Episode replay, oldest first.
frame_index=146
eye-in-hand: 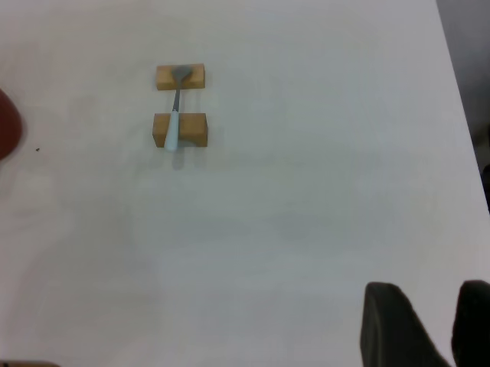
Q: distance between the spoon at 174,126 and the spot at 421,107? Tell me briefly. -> That's roughly 30.8cm.
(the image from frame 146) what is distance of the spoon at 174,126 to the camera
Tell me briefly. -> 53.0cm or so.
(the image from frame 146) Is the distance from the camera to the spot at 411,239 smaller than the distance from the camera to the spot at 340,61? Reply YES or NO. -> YES
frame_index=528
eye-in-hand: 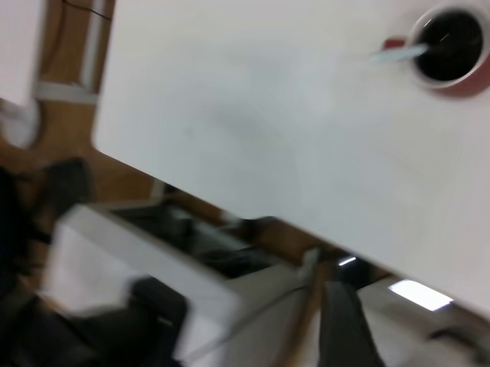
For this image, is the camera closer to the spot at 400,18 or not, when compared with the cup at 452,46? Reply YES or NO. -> NO
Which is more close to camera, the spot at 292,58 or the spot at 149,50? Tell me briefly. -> The spot at 292,58 sits closer.
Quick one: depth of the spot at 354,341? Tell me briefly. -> That's 9.1cm.
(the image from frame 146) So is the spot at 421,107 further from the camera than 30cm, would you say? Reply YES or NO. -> YES
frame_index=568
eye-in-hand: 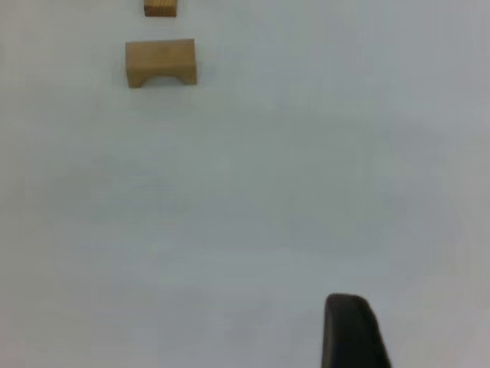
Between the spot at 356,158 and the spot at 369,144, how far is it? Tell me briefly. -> It's about 1.9cm.
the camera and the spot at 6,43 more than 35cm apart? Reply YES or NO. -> YES
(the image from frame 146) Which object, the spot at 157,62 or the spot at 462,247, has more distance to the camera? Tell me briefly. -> The spot at 157,62 is farther.
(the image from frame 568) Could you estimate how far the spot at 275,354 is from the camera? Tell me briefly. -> I'd say 46.0cm.
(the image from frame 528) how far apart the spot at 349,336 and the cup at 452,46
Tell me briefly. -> Approximately 48.6cm.
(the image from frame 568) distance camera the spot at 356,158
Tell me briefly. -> Close to 53.9cm.
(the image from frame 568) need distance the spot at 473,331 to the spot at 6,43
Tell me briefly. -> Roughly 46.0cm.
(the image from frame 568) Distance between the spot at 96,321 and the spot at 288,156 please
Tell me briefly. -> approx 20.5cm
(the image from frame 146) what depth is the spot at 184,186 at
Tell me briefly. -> Roughly 53.4cm from the viewpoint.
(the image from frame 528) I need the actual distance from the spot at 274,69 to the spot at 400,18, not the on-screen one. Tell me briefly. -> ~18.7cm
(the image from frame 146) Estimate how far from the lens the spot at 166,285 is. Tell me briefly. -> Somewhere near 47.7cm.
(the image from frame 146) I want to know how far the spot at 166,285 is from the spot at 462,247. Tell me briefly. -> It comes to 31.2cm.
